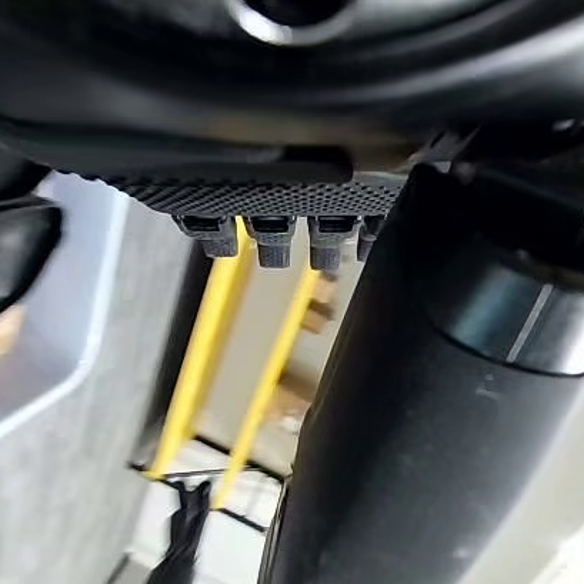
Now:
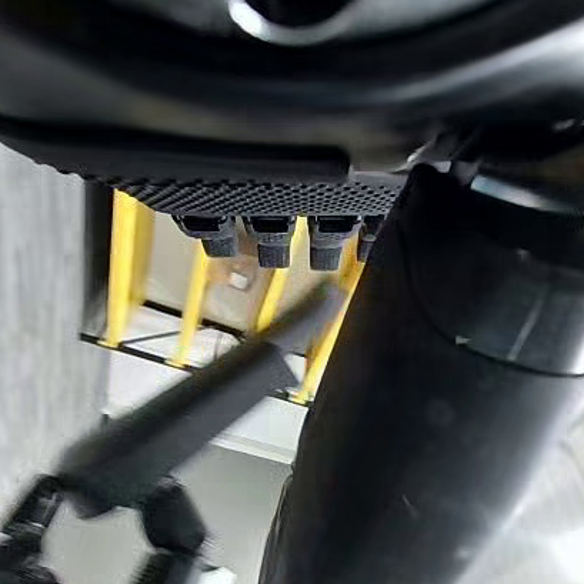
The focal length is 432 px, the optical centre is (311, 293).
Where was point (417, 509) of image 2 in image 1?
on the gripper
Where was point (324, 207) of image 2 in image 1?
on the gripper
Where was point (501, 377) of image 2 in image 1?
on the gripper
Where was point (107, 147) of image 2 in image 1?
on the gripper
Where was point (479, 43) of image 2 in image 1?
on the gripper
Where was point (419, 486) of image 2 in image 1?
on the gripper
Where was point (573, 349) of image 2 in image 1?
on the gripper
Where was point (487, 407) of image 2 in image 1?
on the gripper
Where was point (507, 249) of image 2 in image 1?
on the gripper
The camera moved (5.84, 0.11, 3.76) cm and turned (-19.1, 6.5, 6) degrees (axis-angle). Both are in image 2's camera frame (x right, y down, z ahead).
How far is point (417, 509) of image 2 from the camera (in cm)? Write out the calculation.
Match in image 1: it moves with the camera, so can't triangulate
Estimated depth ≈ 7.3 cm
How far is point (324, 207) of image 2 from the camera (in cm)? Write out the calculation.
Match in image 1: it moves with the camera, so can't triangulate
Estimated depth ≈ 10.6 cm
